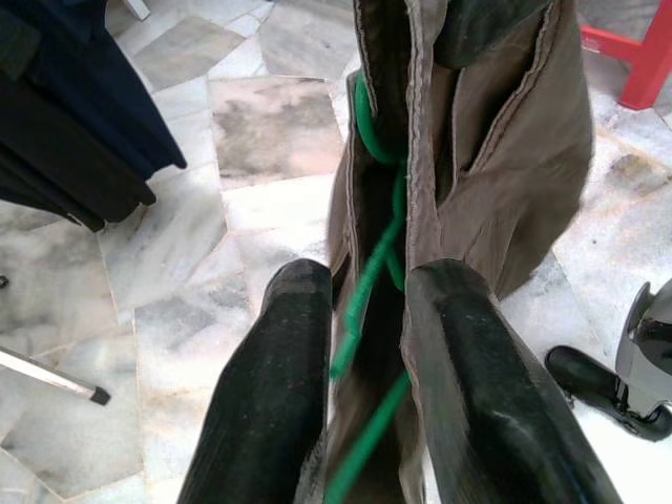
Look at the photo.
The depth of the point at (276, 149) exceeds that of the point at (125, 158) by 204 mm.
The distance from the camera to the point at (14, 214) is 1059 mm.
Along the camera's viewing axis, the point at (614, 330) is 705 mm out.
The vector from the point at (310, 124) to the point at (614, 330) has a length of 754 mm.
